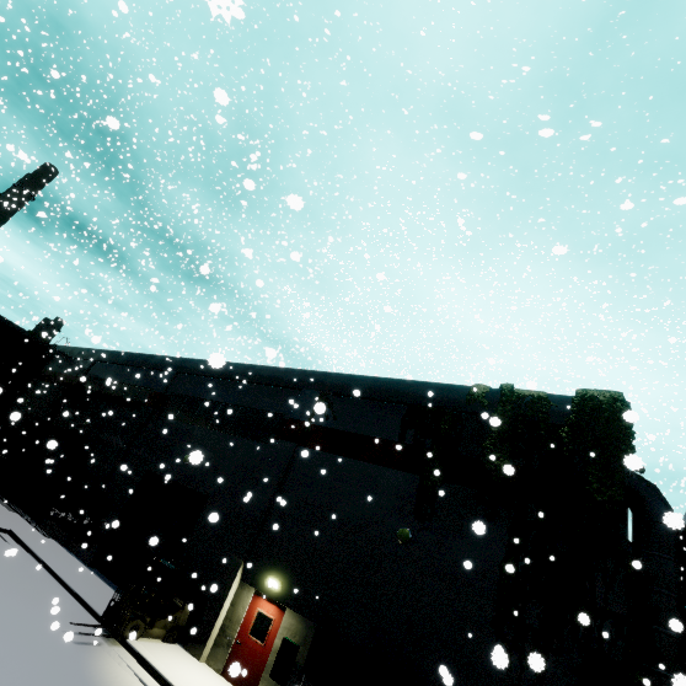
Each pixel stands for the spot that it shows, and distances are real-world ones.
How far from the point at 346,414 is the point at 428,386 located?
360cm

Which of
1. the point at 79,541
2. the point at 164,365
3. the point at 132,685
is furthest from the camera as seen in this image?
the point at 164,365

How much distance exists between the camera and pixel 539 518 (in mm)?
11077

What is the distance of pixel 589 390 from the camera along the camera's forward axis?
12200mm

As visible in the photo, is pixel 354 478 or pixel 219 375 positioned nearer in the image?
pixel 354 478

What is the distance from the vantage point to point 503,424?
12.7 meters

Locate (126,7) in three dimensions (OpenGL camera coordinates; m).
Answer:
(-3.03, 4.65, -5.29)

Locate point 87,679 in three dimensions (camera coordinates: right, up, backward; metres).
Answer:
(-6.15, -8.12, -9.70)

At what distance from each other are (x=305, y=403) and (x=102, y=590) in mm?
10541

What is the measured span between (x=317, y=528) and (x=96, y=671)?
268 inches

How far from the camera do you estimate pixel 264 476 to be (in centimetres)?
1606

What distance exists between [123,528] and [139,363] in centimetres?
1113

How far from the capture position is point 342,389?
16847 mm

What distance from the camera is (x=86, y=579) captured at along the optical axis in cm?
1601

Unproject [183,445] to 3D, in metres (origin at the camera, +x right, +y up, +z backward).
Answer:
(-7.97, -5.18, -19.77)

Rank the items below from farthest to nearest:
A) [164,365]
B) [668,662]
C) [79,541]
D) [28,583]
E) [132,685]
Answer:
1. [164,365]
2. [79,541]
3. [28,583]
4. [132,685]
5. [668,662]

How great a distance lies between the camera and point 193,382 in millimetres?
22556

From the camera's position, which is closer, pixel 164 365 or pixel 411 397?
pixel 411 397

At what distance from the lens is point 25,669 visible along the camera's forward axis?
8970 mm

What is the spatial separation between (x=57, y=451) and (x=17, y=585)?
14708 mm

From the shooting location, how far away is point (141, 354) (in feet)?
88.6

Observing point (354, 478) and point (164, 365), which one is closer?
point (354, 478)

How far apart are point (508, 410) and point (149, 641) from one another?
44.8ft
